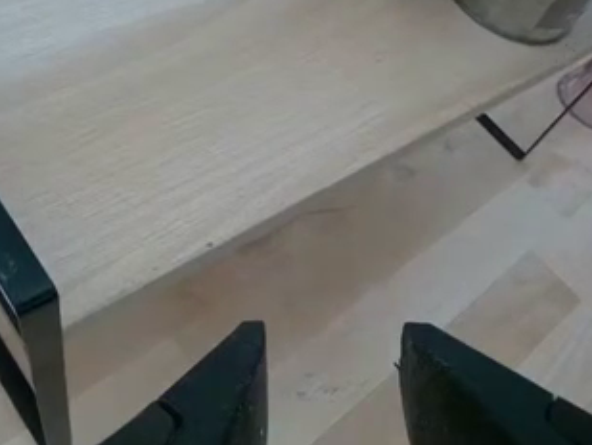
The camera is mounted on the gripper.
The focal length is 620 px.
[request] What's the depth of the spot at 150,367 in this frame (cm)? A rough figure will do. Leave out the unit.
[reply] 33
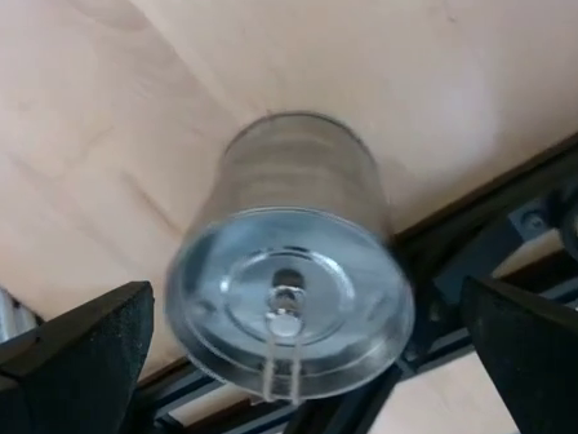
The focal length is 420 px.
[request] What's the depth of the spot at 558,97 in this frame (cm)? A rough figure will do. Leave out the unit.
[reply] 17
